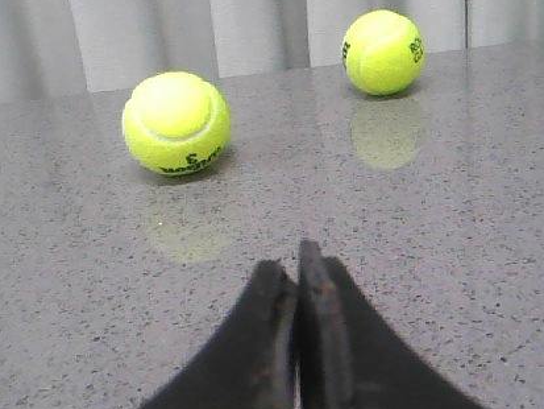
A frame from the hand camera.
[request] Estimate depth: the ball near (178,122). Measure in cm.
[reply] 41.2 cm
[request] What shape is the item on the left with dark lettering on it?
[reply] It is round, like a sphere.
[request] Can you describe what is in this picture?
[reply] Two yellow-green tennis balls rest on a speckled, shiny grey surface, with dark gripper fingers blurred in the foreground.
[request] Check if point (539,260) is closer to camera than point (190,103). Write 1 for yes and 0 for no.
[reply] 1
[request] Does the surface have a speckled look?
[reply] Yes, it does.
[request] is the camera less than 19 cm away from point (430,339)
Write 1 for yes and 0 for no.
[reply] 0
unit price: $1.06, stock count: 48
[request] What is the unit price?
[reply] $1.06
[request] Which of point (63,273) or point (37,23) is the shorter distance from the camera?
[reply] Point (63,273)
